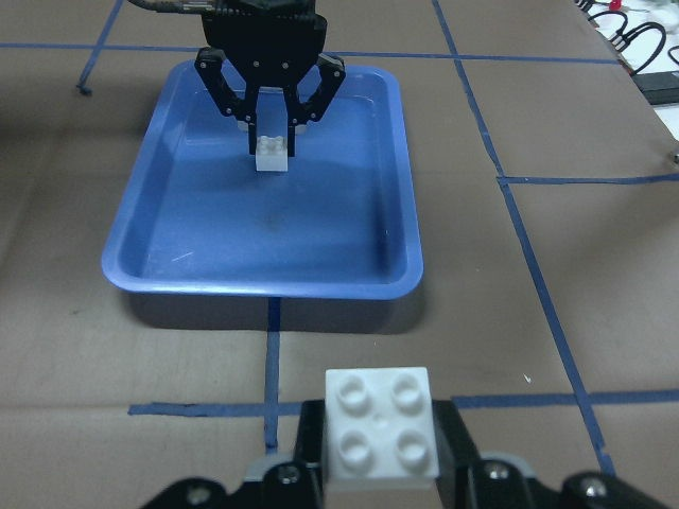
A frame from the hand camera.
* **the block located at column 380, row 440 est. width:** 3 centimeters
